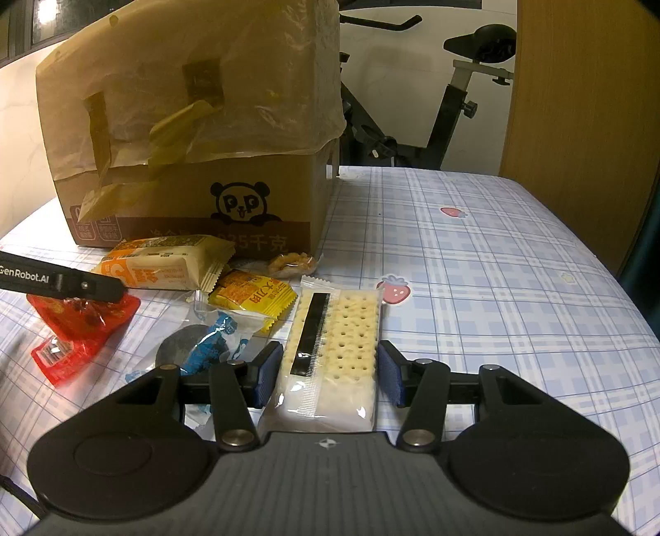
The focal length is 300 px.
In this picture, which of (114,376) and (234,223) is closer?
(114,376)

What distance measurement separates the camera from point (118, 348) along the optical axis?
0.174 metres

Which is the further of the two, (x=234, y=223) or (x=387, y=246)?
(x=387, y=246)

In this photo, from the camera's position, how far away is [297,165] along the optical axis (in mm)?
201

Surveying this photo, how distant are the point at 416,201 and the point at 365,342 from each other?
0.856ft

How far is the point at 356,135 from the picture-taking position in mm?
904

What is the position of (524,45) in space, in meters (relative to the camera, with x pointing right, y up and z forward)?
(0.353, 0.403, 0.348)

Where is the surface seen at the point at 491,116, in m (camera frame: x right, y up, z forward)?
(0.615, 0.577, 0.921)

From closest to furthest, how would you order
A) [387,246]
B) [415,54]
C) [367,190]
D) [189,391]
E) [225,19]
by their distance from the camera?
[189,391] → [225,19] → [387,246] → [367,190] → [415,54]

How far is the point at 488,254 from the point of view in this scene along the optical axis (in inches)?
10.21

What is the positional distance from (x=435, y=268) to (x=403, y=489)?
0.715ft

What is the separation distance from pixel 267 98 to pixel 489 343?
0.697 feet

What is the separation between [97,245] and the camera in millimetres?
274

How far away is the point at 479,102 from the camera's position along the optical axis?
92.2 cm

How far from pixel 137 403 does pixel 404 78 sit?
1410 mm

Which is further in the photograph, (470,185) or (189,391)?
(470,185)

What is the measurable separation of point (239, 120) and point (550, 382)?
0.860 feet

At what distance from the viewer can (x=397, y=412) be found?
12.8 cm

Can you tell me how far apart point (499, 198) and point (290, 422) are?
1.316 feet

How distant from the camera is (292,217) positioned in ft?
0.735

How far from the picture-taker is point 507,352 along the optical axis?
0.169 m

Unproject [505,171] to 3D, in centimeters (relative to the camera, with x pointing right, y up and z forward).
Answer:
(34.7, 19.5, 50.3)

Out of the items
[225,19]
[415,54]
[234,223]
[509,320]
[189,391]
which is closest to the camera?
[189,391]
